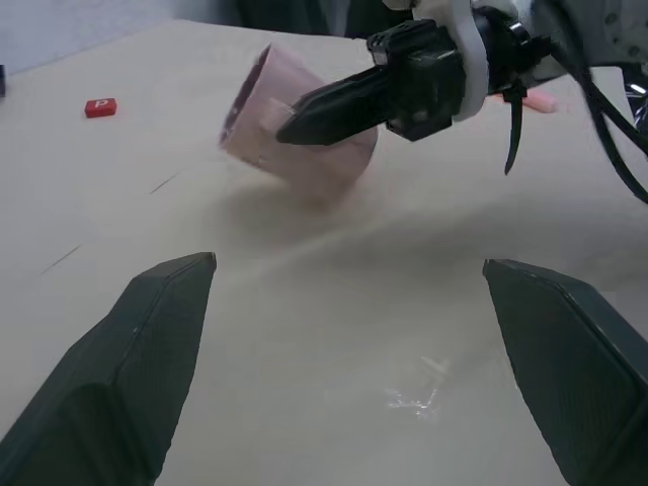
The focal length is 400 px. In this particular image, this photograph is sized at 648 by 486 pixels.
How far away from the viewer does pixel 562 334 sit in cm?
7.1

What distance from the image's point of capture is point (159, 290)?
0.236ft

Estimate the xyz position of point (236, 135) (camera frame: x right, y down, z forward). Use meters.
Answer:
(-0.054, -0.067, 0.245)

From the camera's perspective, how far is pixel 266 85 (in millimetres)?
238

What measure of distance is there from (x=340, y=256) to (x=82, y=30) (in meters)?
0.670

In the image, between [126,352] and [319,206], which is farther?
[319,206]

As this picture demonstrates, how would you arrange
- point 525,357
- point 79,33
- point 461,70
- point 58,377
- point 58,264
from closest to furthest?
point 58,377 → point 525,357 → point 461,70 → point 58,264 → point 79,33

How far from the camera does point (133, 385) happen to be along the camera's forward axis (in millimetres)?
61

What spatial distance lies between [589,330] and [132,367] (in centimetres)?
7.4

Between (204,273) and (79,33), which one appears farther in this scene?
(79,33)

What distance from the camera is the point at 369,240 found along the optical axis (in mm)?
289

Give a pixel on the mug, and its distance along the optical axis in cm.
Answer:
[327, 166], 27.1 cm

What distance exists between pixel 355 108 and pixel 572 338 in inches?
7.04

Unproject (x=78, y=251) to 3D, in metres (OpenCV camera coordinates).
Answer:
(-0.183, 0.005, 0.295)

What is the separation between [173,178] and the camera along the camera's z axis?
1.208 feet

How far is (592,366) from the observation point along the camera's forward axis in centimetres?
6.4

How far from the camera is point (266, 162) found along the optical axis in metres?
0.261

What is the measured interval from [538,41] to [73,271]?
12.94 inches
